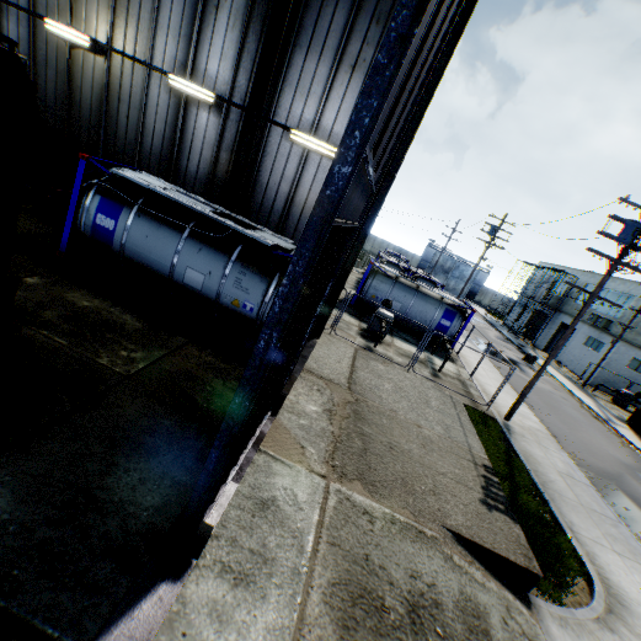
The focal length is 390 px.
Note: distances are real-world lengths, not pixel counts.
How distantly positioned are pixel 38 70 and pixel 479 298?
68387mm

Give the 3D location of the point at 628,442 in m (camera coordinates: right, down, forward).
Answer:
(17.88, 7.14, 23.65)

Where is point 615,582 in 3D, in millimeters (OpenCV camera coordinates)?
(6896, 6156, 9408)

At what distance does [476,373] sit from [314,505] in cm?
1852

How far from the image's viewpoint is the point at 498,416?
56.5ft

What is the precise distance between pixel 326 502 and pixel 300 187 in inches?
388

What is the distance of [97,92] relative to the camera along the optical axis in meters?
13.3

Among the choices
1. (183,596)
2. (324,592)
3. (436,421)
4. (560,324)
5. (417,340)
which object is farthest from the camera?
(560,324)

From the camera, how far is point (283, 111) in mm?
12252

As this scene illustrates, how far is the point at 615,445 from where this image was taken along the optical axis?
22.1 metres

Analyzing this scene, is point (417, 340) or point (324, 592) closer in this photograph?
point (324, 592)

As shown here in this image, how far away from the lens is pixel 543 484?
41.8ft

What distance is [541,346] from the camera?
47.6 meters

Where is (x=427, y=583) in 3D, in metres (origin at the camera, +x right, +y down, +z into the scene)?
(1.65, 4.11, 6.12)

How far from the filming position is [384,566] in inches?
238

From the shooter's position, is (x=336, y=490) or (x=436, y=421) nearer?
(x=336, y=490)

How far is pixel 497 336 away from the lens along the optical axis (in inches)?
1730

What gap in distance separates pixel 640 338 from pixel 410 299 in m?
24.9

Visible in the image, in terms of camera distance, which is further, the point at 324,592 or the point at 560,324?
the point at 560,324

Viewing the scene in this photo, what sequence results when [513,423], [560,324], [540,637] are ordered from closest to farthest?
[540,637] < [513,423] < [560,324]

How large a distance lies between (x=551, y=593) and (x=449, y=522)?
8.33 ft

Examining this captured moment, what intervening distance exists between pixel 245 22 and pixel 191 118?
3224 mm

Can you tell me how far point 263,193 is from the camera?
44.2 ft
